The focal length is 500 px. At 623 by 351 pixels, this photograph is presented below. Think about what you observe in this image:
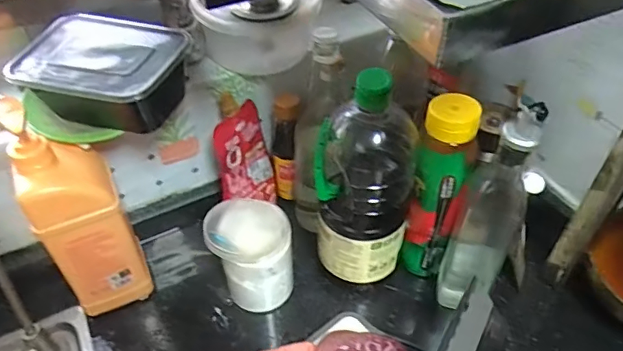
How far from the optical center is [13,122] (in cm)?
44.5

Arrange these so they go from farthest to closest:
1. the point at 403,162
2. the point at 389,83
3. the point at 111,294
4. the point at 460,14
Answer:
the point at 111,294
the point at 403,162
the point at 389,83
the point at 460,14

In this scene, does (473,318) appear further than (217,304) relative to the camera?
No

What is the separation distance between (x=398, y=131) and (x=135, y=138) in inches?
12.46

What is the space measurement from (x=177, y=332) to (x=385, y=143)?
0.345m

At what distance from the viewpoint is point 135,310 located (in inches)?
24.40

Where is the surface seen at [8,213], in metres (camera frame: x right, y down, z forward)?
(-0.359, 0.045, 0.592)

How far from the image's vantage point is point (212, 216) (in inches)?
21.54

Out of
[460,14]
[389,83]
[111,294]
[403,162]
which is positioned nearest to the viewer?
[460,14]

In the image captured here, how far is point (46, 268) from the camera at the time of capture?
647 millimetres

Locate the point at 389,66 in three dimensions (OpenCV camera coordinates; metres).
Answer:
(0.101, -0.142, 0.650)

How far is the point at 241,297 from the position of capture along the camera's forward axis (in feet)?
1.960

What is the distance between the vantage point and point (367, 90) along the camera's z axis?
1.509 ft

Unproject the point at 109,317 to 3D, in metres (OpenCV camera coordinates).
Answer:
(-0.248, 0.173, 0.613)

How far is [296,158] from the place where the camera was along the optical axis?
0.637 m

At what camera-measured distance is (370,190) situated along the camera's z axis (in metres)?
0.527

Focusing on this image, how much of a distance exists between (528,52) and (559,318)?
340mm

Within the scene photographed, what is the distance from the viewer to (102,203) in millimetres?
504

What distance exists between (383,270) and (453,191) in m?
0.137

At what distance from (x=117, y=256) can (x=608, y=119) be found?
58.7cm

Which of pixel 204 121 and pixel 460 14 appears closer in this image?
pixel 460 14

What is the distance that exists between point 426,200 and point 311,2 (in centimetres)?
26.3

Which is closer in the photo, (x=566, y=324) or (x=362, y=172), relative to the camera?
(x=362, y=172)
